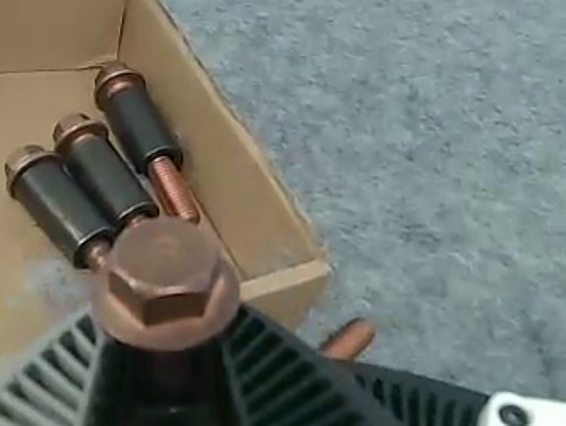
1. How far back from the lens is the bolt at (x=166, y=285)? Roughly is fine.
11 cm.
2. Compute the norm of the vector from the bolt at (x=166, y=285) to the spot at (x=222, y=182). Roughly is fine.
17 cm.
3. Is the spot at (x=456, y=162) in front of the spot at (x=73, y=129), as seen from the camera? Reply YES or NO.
NO.
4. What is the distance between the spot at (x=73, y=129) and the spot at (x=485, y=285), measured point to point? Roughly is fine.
17 cm.
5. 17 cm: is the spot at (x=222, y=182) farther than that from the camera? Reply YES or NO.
YES.
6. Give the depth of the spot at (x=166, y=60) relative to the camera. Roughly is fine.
29 cm.
